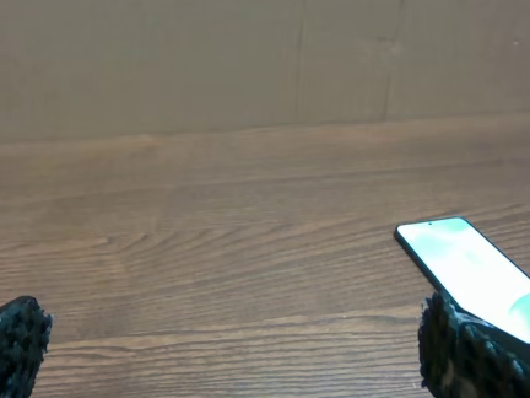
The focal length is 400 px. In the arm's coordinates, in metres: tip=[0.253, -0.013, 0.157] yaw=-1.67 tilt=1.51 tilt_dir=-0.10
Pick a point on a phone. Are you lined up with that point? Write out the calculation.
Phone: at (468, 268)
Spot straight below the gripper: below the picture
Error right in the picture ≈ 0.191 m
Error up in the picture ≈ 0.188 m
Picture right, in the arm's axes = (cos(yaw), sin(yaw)) = (cos(-1.67), sin(-1.67)) = (-0.099, -0.995)
Picture up, in the arm's axes = (-sin(yaw), cos(yaw)) = (0.995, -0.099)
Move = error right × picture right + error up × picture up = 0.191 × (-0.099, -0.995) + 0.188 × (0.995, -0.099) = (0.168, -0.209) m
Target = tip + move = (0.253, -0.013) + (0.168, -0.209) = (0.421, -0.222) m
Distance to move = √(0.168² + (-0.209)²) = 0.268 m
Lined up (within 0.02 m)? 0.268 ≥ 0.02, so no
